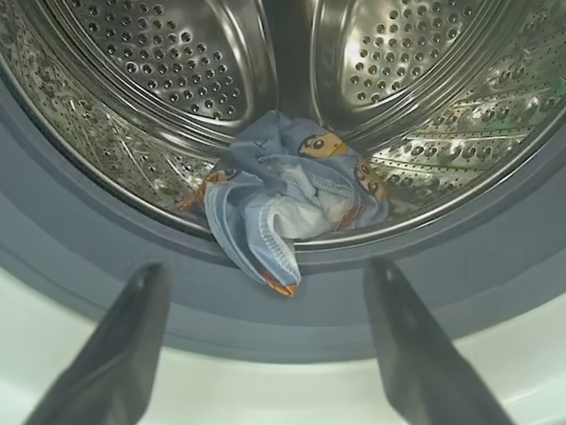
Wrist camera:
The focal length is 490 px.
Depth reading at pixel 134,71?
522mm.
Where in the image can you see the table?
I can't tell, because I don't see any table.
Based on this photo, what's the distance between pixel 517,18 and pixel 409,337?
486mm.
